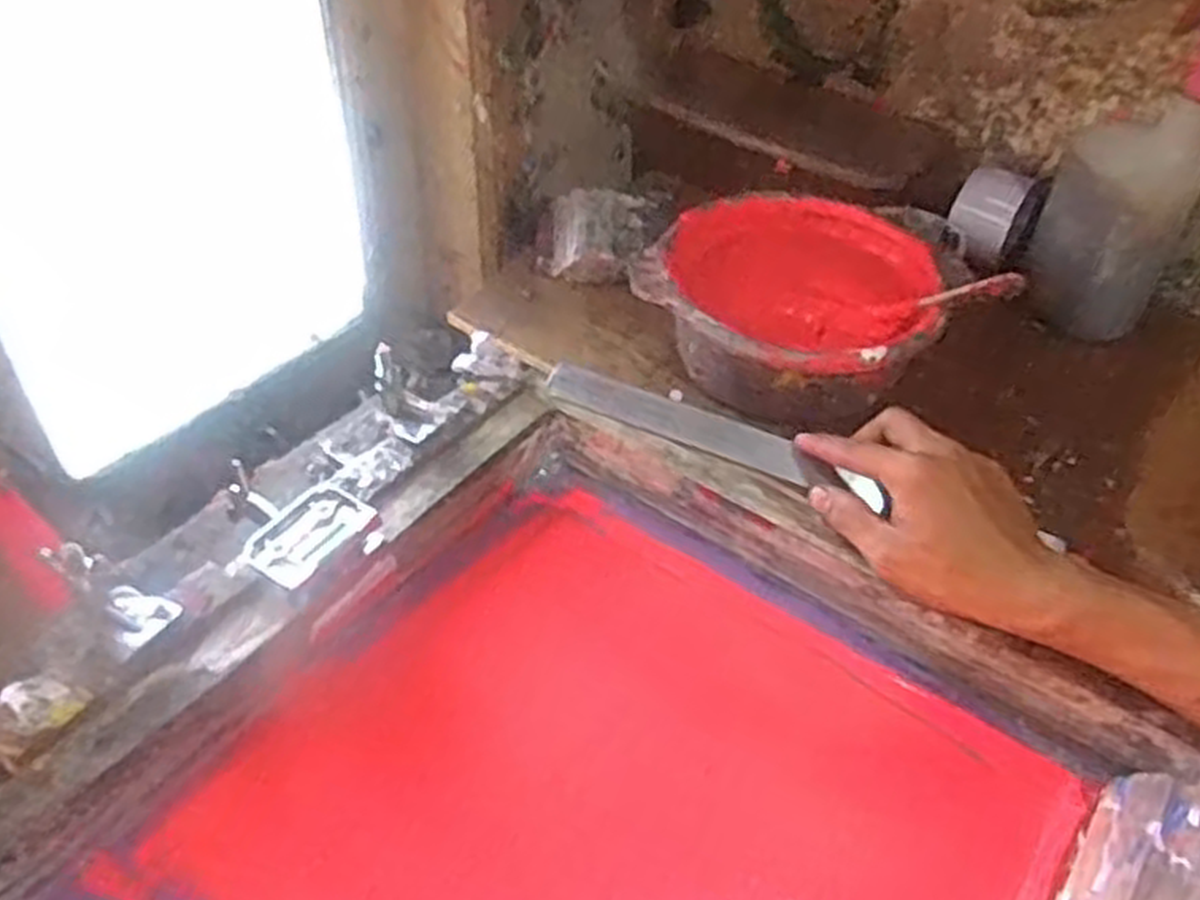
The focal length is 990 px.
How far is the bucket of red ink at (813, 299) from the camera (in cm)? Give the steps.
Endpoints: (631, 282), (956, 282)
Actual size ≈ 22.8 cm
Size in pixels = 956 − 631 = 325 px
Depth = focal length × actual size ÷ size in pixels = 990 × 22.8 ÷ 325 = 69.5 cm
